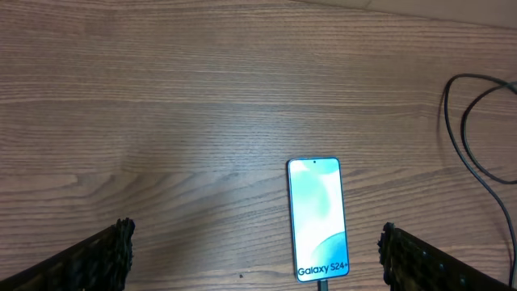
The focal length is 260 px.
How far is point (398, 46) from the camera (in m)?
0.425
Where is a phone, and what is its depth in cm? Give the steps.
Location: (320, 243)
Edges: (291, 221), (344, 216)
Apparent span = sqrt((344 - 291)^2 + (221 - 216)^2) = 53 px
Actual span: about 7.4 cm
Distance from the camera = focal length * actual span / apparent span = 260 * 7.4 / 53 = 36.3 cm
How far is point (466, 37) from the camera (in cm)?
46.0
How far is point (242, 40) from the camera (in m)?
0.368
